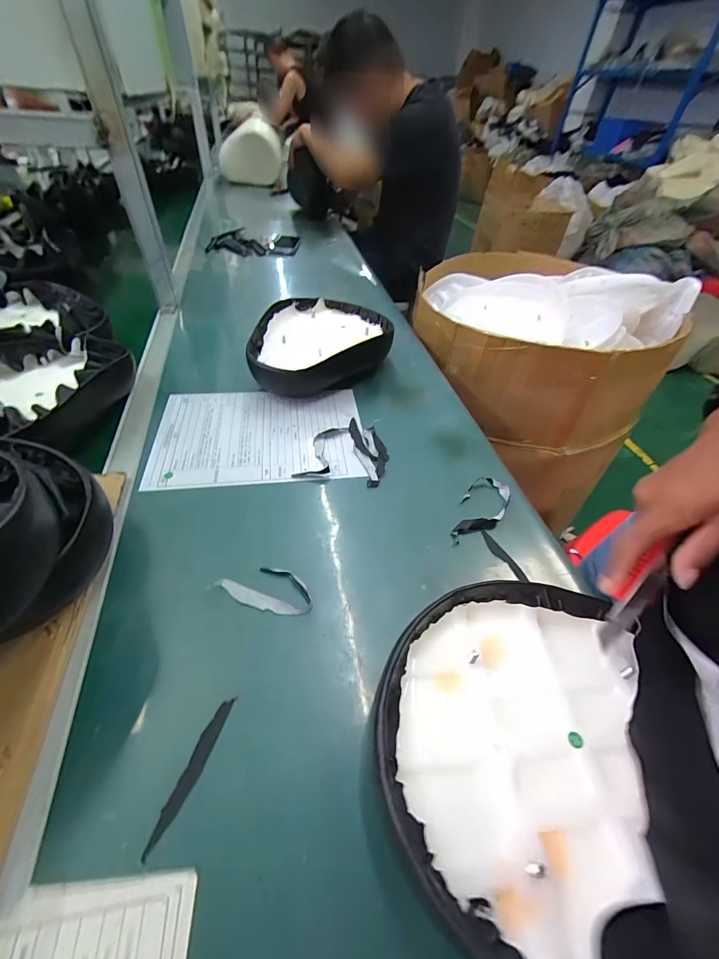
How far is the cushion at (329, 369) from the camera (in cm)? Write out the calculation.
Edges: (246, 346), (392, 346)
Physical span ≈ 25.9 cm
Span in the image = 392 - 246 = 146 px
Focal length ≈ 380 px
Distance = focal length * physical span / span in the image = 380 * 25.9 / 146 = 67.4 cm
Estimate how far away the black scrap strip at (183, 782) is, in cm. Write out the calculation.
Edges: (231, 698), (142, 864)
Physical span ≈ 13.9 cm
Span in the image = sqrt((231 - 142)^2 + (864 - 698)^2) = 188 px
Distance = focal length * physical span / span in the image = 380 * 13.9 / 188 = 28.1 cm
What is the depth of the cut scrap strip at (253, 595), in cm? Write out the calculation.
Edges: (215, 582), (312, 605)
Physical span ≈ 10.1 cm
Span in the image = sqrt((312 - 215)^2 + (605 - 582)^2) = 100 px
Distance = focal length * physical span / span in the image = 380 * 10.1 / 100 = 38.4 cm
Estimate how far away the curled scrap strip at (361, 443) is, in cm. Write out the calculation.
Edges: (293, 474), (384, 473)
Physical span ≈ 12.9 cm
Span in the image = sqrt((384 - 293)^2 + (474 - 473)^2) = 91 px
Distance = focal length * physical span / span in the image = 380 * 12.9 / 91 = 53.9 cm
